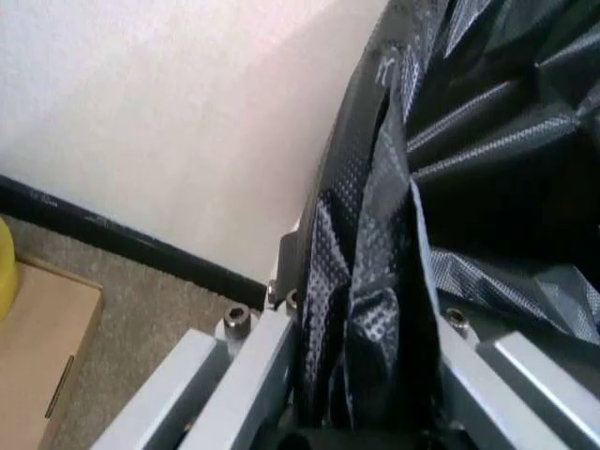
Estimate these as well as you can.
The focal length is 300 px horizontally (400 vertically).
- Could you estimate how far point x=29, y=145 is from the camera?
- 35.5 cm
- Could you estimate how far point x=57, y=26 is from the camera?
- 28.4 cm
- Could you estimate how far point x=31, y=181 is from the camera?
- 38.8 cm
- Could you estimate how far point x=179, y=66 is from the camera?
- 31.6 cm
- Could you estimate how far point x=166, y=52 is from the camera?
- 30.9 cm
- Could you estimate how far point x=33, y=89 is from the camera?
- 31.6 cm
